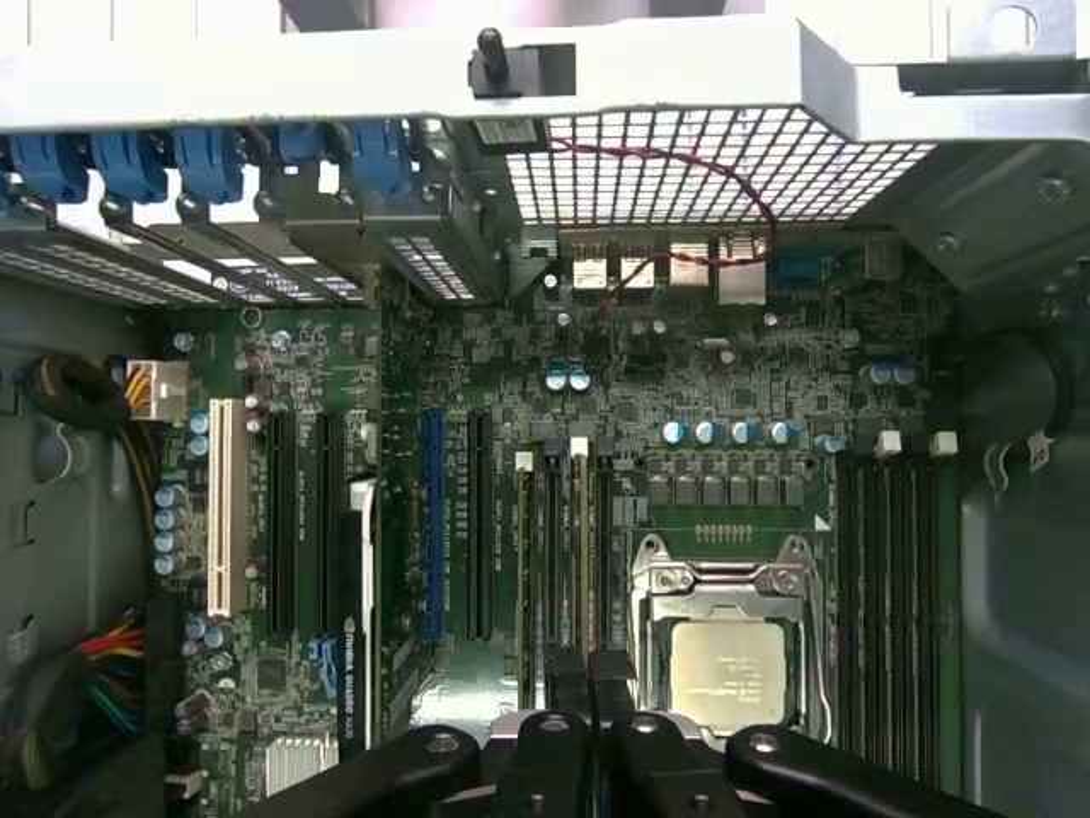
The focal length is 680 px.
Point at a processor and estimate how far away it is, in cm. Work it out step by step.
Location: (728, 665)
Edge pixels: (670, 677), (785, 677)
Size in the image = 785 − 670 = 115 px
Actual size ≈ 4.4 cm
Distance = focal length × actual size ÷ size in the image = 680 × 4.4 ÷ 115 = 26.0 cm
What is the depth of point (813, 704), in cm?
25.8
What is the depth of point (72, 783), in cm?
21.1
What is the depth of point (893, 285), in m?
0.265
